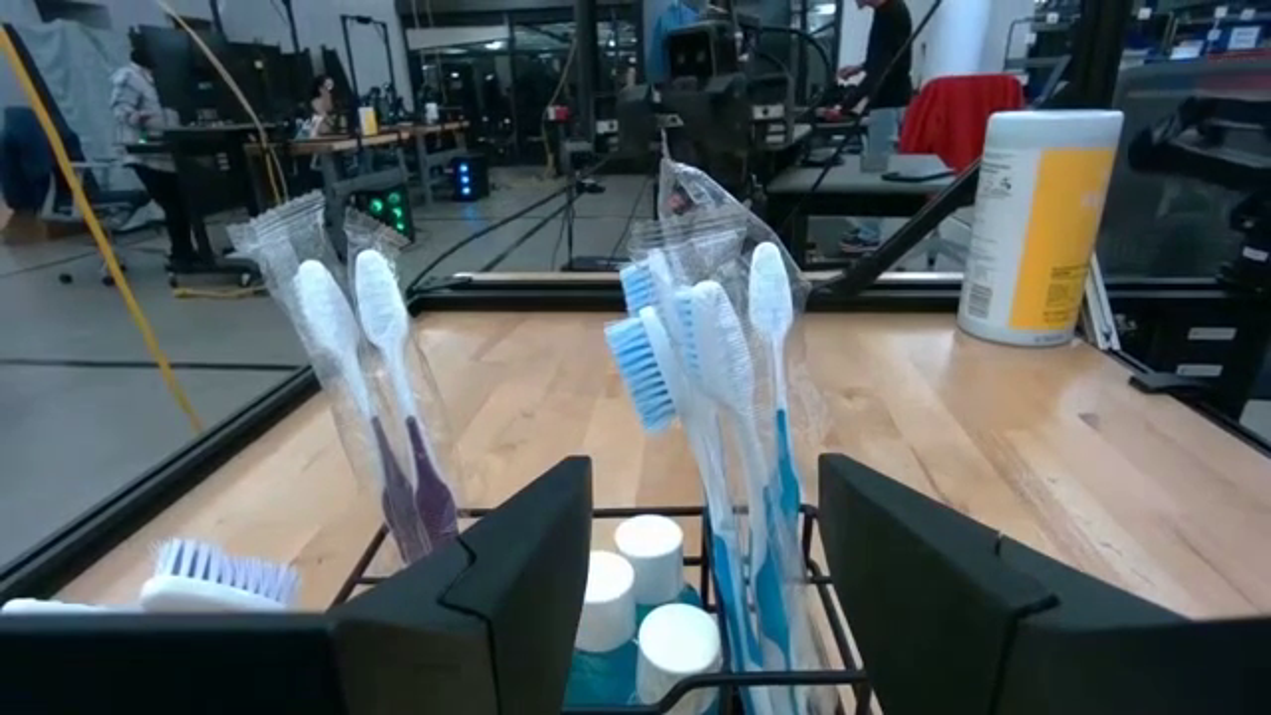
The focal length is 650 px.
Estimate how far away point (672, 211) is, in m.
0.19
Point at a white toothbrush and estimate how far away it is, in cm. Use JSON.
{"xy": [205, 582], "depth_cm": 13.1}
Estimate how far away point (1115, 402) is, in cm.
51.2
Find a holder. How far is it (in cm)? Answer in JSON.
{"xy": [729, 682], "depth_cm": 16.0}
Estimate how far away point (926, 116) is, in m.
3.48
